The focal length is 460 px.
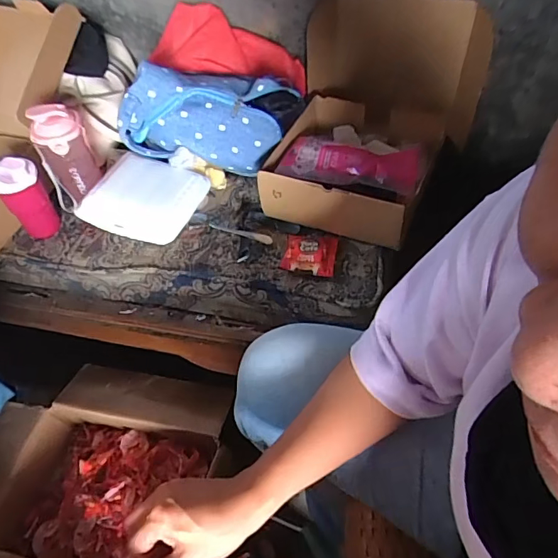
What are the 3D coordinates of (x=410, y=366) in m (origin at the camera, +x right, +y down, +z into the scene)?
(0.127, 0.084, 0.442)

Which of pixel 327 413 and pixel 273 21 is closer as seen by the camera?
pixel 327 413

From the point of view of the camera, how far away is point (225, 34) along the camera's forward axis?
0.862 meters

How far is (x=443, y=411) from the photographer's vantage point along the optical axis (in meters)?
0.456

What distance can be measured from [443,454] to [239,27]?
824mm

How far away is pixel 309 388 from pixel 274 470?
0.390 ft

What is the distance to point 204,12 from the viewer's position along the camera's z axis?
851 mm

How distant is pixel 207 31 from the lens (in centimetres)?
85.6

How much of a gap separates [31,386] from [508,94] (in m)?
1.102

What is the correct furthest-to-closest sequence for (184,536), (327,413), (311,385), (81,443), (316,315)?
(81,443) → (316,315) → (311,385) → (327,413) → (184,536)

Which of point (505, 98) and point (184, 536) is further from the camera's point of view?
point (505, 98)

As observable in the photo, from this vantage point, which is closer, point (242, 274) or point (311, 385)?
point (311, 385)

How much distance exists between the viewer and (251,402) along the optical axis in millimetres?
523

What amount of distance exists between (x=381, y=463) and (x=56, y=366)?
725 millimetres

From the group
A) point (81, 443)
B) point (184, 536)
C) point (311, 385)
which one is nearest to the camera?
point (184, 536)

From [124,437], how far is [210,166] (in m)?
0.531

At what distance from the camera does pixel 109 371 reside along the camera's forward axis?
91.6 centimetres

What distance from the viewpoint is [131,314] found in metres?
0.776

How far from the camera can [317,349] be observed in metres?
0.519

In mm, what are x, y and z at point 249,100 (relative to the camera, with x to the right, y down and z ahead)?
(-49, -298, 764)

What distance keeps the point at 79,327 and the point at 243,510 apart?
0.557 m

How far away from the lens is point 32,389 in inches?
36.15

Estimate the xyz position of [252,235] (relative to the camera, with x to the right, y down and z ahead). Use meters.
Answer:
(-0.045, -0.075, 0.785)
